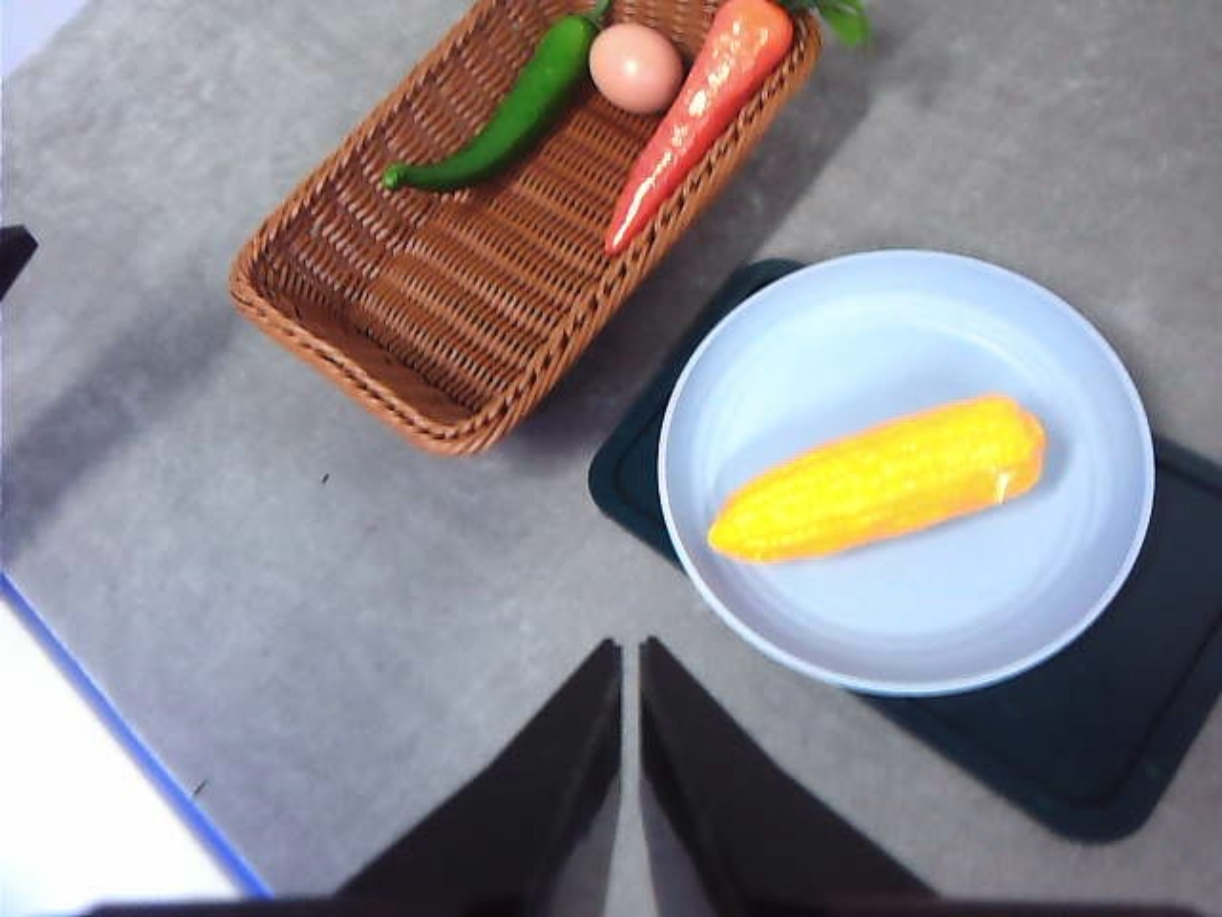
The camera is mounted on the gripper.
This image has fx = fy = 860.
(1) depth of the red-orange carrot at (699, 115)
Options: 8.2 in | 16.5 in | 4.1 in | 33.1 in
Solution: 16.5 in
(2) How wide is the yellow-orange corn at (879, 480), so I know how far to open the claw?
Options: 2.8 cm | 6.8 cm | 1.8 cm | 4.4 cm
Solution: 4.4 cm
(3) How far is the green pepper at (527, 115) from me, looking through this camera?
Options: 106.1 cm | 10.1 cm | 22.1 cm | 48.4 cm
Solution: 48.4 cm
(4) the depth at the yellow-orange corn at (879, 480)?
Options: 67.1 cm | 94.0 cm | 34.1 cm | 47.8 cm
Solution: 34.1 cm
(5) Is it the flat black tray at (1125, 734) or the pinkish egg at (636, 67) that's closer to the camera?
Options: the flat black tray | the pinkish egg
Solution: the flat black tray
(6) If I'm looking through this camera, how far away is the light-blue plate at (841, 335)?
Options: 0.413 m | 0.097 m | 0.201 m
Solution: 0.413 m
